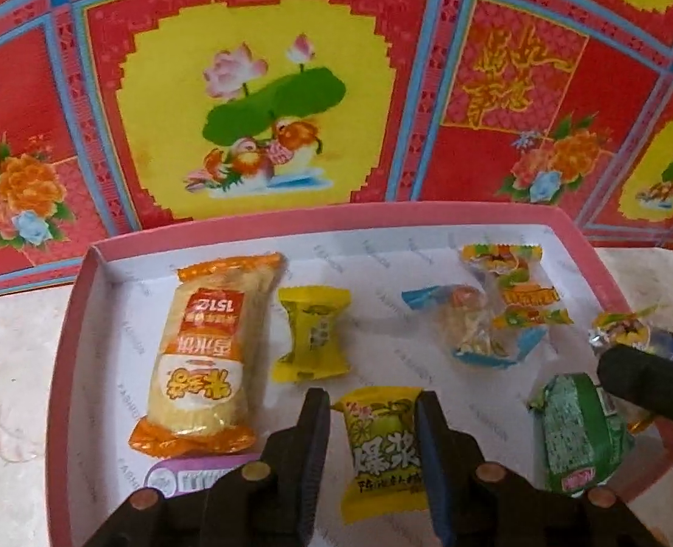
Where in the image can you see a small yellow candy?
(314,334)

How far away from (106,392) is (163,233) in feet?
0.269

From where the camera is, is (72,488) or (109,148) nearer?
(72,488)

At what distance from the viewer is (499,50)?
13.0cm

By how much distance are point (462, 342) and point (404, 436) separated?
0.056 metres

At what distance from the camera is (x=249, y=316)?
159mm

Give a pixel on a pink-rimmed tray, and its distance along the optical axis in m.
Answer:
(58, 407), 0.113 m

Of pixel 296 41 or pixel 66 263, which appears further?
pixel 66 263

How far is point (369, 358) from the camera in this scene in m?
0.168

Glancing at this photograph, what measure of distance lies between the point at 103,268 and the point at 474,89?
0.203 meters

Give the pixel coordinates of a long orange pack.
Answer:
(201,352)

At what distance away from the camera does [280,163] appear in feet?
0.541

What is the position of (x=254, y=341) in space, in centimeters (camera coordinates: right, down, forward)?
(-3.7, 3.0, 16.1)

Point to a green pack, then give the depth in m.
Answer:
[578,437], 0.122 m

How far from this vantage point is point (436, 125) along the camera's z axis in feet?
0.526

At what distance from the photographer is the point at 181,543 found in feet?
0.197

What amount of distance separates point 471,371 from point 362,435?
8.2cm

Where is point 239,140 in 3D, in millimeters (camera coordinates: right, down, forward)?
(-43, -58, 151)

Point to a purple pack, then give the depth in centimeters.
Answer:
(189,480), 11.2 centimeters

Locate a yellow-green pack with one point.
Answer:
(384, 456)

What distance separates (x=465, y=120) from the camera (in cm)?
15.9

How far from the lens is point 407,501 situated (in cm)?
9.6

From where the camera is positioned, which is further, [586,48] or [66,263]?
[66,263]
